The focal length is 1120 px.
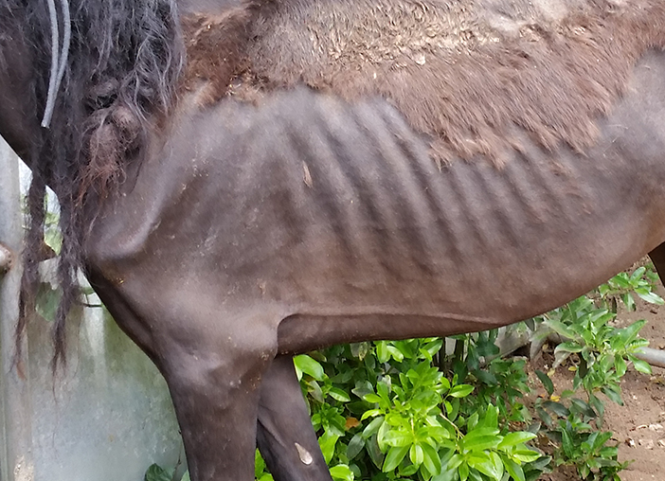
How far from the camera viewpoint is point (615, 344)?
3.92 m

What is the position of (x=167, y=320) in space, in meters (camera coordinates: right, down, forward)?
(-0.33, 0.16, 2.25)

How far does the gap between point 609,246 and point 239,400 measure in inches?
37.1

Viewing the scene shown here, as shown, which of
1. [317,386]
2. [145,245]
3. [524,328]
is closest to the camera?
[145,245]

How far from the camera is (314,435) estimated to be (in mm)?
2676

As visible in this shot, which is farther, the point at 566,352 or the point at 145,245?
the point at 566,352

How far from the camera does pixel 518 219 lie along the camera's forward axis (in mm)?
2537

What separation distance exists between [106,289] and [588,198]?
3.60 feet

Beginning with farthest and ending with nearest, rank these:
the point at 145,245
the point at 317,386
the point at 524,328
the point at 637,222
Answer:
the point at 524,328 → the point at 317,386 → the point at 637,222 → the point at 145,245

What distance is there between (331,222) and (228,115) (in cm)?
32

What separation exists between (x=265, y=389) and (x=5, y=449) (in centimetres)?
91

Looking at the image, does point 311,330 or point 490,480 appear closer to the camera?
point 311,330

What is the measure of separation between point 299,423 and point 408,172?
647 mm

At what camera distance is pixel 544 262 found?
8.50 ft

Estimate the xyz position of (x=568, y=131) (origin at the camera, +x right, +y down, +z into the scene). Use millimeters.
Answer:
(527, -246, 2529)

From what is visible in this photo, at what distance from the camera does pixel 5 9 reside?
207cm

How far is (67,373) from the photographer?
3231 millimetres

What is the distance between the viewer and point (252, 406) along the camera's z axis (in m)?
2.35

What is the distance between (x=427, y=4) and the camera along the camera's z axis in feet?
8.40

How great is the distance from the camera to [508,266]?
2565 mm

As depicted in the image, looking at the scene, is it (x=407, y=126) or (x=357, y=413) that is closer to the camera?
(x=407, y=126)

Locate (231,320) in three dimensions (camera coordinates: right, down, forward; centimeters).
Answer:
(-21, 16, 229)

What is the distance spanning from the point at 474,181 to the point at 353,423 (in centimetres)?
130
